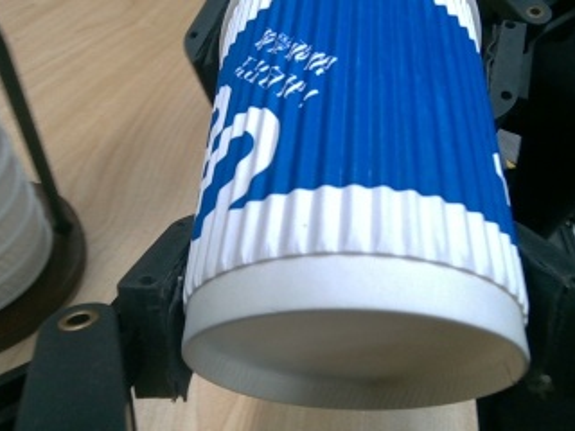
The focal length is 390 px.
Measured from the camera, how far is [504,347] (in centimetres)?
6.0

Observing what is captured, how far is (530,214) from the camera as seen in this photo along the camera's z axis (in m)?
0.426

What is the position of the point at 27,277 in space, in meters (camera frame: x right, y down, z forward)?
(-0.121, 0.029, 0.184)

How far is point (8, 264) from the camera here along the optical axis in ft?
0.557

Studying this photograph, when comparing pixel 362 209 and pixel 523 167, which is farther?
pixel 523 167

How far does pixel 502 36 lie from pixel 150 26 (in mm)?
367

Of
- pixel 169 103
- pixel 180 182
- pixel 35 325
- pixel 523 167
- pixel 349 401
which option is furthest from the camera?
pixel 523 167

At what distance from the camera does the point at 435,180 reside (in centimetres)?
5.9

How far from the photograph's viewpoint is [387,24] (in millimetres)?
71

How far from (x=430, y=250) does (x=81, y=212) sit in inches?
9.09

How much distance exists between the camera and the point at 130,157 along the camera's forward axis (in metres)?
0.272

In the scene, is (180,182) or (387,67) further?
(180,182)

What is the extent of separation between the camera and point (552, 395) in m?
0.070

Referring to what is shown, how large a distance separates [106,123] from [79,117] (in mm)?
19

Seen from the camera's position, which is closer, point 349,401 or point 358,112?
point 358,112

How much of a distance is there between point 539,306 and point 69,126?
301mm

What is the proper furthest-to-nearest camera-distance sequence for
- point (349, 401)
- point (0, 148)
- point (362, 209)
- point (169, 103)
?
point (169, 103) → point (0, 148) → point (349, 401) → point (362, 209)

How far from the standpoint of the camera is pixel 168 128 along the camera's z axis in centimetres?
29.9

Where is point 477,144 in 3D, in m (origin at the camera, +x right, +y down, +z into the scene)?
(0.033, -0.012, 0.066)

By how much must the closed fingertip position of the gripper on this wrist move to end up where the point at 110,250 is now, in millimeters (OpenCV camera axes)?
(-113, 12, 109)

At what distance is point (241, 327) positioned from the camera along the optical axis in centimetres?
6.0

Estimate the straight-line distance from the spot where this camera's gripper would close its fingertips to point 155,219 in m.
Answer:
0.159

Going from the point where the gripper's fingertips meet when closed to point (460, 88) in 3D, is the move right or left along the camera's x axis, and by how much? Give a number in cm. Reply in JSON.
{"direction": "right", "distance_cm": 1.8}

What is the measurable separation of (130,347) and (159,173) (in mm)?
214

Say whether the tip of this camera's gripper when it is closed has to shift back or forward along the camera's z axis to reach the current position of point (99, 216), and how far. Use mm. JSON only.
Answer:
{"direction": "forward", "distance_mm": 123}

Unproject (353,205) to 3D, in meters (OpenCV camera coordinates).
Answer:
(0.009, -0.001, 0.056)

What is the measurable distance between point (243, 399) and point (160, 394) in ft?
0.396
